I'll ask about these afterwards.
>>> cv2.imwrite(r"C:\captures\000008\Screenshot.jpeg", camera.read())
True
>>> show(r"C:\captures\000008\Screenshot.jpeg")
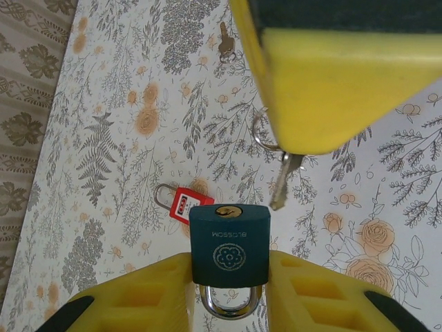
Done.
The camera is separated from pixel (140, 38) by forty-four centimetres.
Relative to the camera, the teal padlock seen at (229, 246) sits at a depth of eight centimetres.
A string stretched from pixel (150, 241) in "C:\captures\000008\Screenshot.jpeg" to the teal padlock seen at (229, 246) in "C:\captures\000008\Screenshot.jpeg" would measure thirty-two centimetres.
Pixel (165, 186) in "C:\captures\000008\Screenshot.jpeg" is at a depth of thirty-five centimetres.
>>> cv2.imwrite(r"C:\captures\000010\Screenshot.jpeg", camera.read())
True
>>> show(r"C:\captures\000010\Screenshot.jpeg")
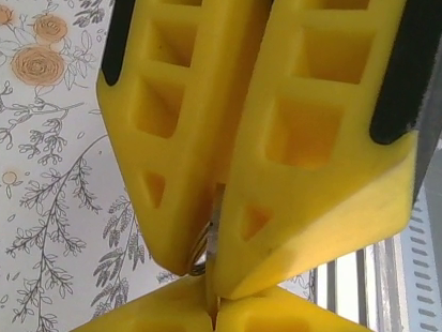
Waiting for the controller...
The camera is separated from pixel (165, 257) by seven centimetres.
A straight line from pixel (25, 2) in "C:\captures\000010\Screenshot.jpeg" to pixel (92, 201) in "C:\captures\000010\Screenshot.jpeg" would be eighteen centimetres long.
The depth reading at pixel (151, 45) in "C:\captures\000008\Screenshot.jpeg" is forty-two centimetres.
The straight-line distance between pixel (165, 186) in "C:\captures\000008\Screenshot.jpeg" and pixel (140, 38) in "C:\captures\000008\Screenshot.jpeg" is twenty-six centimetres.
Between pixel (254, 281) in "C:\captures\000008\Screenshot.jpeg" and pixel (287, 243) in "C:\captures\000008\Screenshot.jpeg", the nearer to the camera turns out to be pixel (254, 281) in "C:\captures\000008\Screenshot.jpeg".
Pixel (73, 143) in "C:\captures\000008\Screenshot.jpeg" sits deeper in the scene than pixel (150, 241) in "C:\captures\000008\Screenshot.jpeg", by twelve centimetres.
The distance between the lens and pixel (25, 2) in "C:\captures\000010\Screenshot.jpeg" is thirty-four centimetres.
